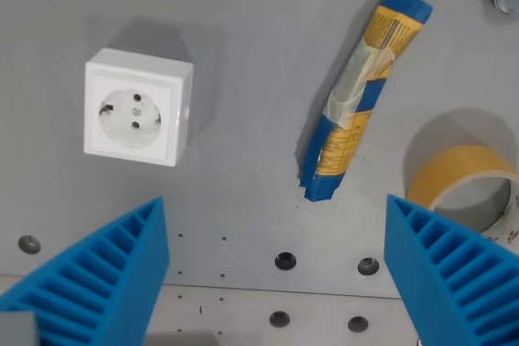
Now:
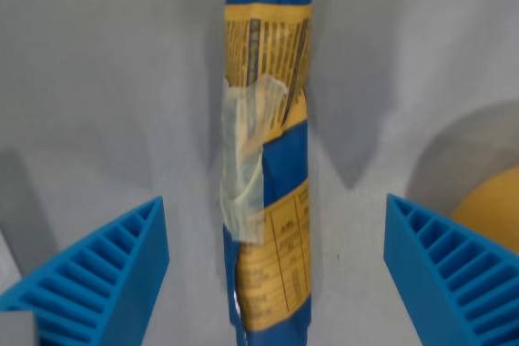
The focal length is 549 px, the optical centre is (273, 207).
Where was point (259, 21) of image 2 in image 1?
[398, 21]
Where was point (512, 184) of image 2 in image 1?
[466, 152]
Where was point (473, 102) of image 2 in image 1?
[465, 104]
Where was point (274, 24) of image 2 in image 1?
[405, 26]
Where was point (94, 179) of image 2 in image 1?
[259, 63]
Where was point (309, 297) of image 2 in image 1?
[344, 172]
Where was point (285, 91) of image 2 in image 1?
[392, 58]
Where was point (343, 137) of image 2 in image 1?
[396, 95]
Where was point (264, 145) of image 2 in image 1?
[367, 81]
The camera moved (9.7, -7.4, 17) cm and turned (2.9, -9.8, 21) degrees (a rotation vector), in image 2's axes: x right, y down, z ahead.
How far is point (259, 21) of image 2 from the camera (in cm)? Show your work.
Match in image 1: (398, 21)
Lens distortion: small
Without the rotation = (398, 21) rotated by (-2.9, 9.8, -21) degrees = (422, -7)
Parallax in x = 422 − 259 = 163 px
Pixels from centre = 422 − 273 = 149 px
Depth = (focal length × move right − pixels from centre × move ahead) ÷ parallax = (549 × 9.7 − 149 × 17) ÷ 163 = (5325.3 − 2533) ÷ 163 = 2792.3 ÷ 163 = 17.1 cm
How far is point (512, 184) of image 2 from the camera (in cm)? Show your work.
Match in image 1: (466, 152)
Lens distortion: small
Without the rotation = (466, 152) rotated by (-2.9, 9.8, -21) degrees = (544, 89)
Parallax in y = 89 − 184 = -95 px
Pixels from centre = 89 − 207 = -118 px
Depth = (focal length × move down − pixels from centre × move ahead) ÷ parallax = (549 × (-7.4) − (-118) × 17) ÷ (-95) = (-4062.6 − (-2006)) ÷ (-95) = -2056.6 ÷ (-95) = 21.6 cm
